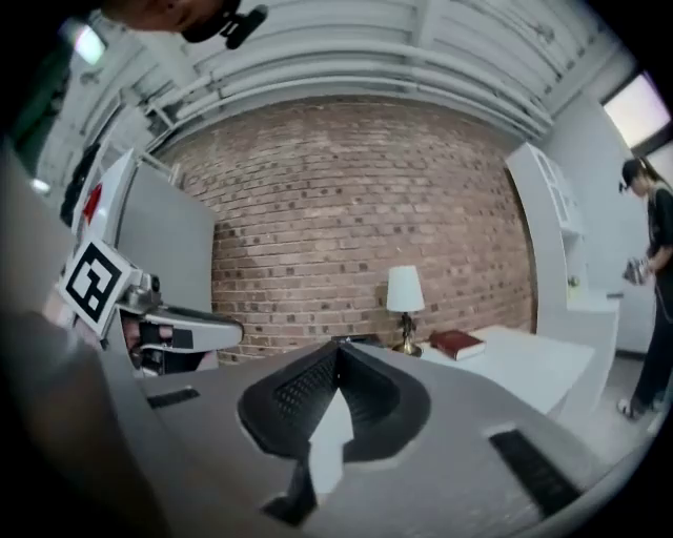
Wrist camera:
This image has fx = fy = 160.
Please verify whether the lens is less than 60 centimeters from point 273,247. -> No.
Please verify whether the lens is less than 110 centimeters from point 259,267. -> Yes.
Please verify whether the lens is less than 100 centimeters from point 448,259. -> Yes.
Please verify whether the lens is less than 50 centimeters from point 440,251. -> No.
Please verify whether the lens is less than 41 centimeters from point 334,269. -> No.
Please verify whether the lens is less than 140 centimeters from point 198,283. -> Yes.
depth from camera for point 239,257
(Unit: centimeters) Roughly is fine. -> 79 centimeters.
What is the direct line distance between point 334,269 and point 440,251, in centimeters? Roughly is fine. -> 57 centimeters.
